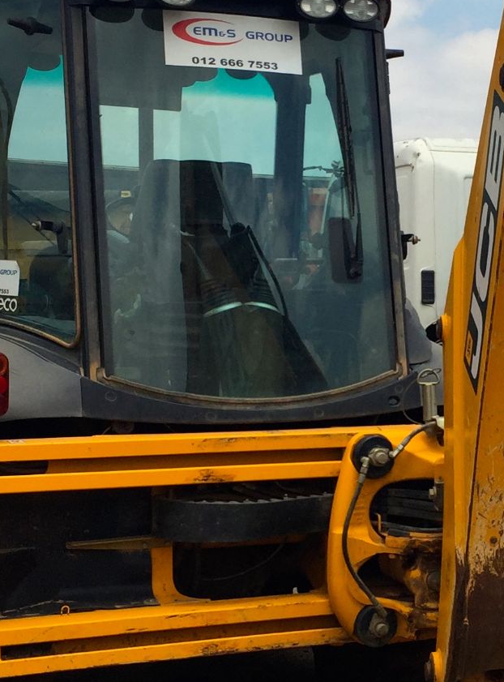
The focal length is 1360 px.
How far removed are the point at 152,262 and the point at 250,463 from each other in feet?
2.26

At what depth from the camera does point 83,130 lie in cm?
420

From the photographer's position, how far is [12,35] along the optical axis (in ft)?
14.3

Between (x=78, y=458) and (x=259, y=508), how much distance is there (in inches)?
21.3

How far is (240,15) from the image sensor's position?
4.40m

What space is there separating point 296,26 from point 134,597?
189 cm

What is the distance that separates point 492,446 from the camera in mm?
3214

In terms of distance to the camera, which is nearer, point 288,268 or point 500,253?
point 500,253

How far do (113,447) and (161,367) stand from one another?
38 centimetres

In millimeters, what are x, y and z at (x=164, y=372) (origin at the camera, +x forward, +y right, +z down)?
(4172, -265, 96)

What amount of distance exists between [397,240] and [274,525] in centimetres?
111

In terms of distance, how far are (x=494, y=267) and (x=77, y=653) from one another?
5.62ft

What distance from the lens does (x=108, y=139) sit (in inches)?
166

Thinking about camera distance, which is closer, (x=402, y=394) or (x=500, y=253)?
(x=500, y=253)

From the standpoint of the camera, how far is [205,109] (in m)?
4.32

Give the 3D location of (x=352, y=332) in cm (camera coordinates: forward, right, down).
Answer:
(442, 33, -3)

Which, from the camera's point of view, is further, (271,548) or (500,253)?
(271,548)

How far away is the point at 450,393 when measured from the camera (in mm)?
3473

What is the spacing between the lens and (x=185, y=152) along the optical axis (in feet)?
14.0

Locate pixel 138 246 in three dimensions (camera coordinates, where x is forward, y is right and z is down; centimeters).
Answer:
(422, -34, -29)

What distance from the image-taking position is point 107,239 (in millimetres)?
4173
